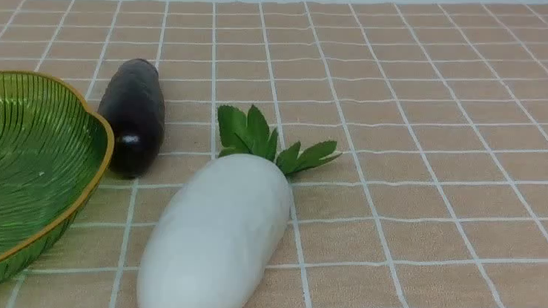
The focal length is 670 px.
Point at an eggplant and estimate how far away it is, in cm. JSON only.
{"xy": [133, 99], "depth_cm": 41.6}
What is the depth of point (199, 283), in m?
0.288
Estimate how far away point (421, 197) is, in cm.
40.0
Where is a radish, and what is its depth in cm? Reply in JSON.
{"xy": [222, 223], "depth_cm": 30.4}
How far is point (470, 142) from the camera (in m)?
0.454
